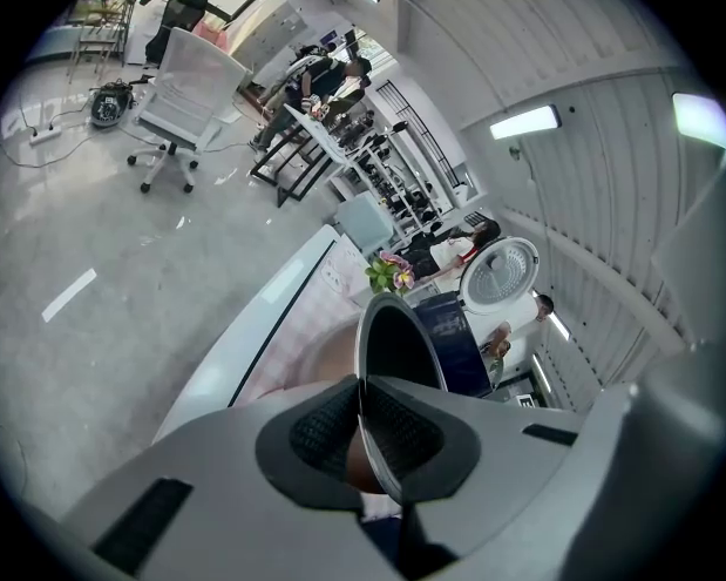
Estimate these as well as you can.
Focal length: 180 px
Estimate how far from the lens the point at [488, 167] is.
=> approx. 2.70 metres
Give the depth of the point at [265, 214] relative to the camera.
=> approx. 1.39 metres
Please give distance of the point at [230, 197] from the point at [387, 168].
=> approx. 2.78 metres
